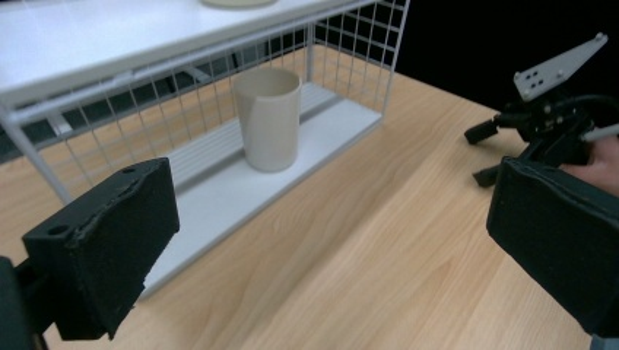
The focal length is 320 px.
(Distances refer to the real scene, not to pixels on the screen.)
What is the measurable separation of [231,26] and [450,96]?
0.465m

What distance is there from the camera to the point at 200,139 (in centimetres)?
42.3

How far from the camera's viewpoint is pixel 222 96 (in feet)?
1.749

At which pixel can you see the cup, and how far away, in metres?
[267,117], 0.321 metres

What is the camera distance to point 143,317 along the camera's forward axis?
0.878 ft

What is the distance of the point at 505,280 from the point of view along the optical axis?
305 mm

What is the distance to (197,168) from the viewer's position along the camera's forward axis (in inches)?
15.04

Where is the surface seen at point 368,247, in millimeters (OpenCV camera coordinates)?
(61, 74, 327)

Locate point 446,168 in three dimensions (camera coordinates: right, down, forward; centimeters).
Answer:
(18.3, -0.9, 42.5)

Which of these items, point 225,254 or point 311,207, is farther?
point 311,207

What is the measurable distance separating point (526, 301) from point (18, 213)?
20.72 inches

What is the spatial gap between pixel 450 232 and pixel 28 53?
37.9 cm

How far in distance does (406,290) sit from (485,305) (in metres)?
0.071

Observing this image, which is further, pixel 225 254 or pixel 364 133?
pixel 364 133

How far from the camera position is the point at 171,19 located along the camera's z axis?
0.732 feet

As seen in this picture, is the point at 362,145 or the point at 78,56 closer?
the point at 78,56

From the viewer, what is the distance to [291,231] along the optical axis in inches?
13.32

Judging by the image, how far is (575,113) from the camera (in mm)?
339
